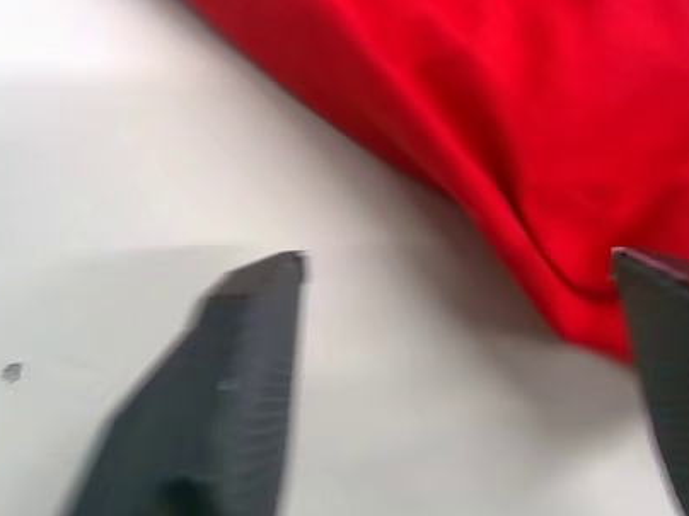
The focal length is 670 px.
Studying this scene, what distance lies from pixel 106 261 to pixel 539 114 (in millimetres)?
83

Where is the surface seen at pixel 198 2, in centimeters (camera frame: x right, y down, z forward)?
(-3.1, -5.5, 14.2)

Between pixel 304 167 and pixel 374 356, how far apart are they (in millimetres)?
43

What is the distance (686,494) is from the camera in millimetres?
73

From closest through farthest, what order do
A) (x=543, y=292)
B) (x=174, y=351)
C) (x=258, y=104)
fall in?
(x=174, y=351) → (x=543, y=292) → (x=258, y=104)

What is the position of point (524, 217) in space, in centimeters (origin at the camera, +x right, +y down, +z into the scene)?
(3.1, -0.7, 11.3)

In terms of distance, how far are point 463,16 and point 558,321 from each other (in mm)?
69

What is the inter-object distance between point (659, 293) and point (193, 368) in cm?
5.6

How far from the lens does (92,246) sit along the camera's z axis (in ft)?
0.39

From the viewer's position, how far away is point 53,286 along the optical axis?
0.11 meters

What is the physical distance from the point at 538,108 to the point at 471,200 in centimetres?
3.3

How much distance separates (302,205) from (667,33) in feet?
0.31

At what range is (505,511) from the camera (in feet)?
0.34

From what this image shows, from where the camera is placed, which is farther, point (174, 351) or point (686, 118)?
point (686, 118)

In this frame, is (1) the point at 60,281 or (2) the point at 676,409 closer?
(2) the point at 676,409

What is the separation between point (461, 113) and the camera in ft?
0.39

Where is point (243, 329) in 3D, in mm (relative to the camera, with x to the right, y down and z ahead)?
(-10, 7, 72)

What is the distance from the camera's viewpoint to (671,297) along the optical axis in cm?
7.8

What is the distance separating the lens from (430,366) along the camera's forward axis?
4.56 inches

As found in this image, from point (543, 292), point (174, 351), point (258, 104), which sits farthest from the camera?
point (258, 104)

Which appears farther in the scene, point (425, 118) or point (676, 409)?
point (425, 118)

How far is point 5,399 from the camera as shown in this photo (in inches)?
4.01

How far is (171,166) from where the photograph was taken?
0.426 feet
